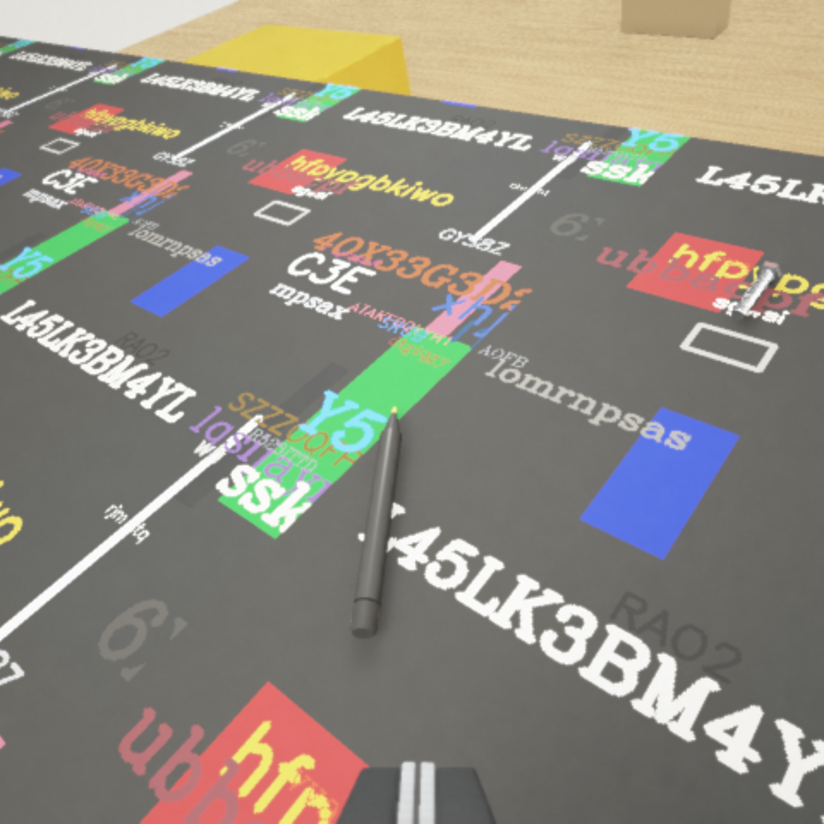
Using the gripper's own axes, the move from the fingertips to the pen is 17 millimeters to the left, 22 millimeters up and 124 millimeters forward.
To aim the arm at the bolt, jog it 145 millimeters to the right and 118 millimeters up.
Centering the tool tip on point (26, 388) calls for a sideways translation of 198 millimeters to the left.
The hand-frame displacement from the fingertips to point (658, 448) is 86 millimeters to the right, 50 millimeters up and 141 millimeters forward.
The lateral shift required before the jaws line up with point (248, 289) is 99 millimeters to the left.
In the tool frame, the up-or-down offset from the tool line to point (26, 388) is 75 millimeters up.
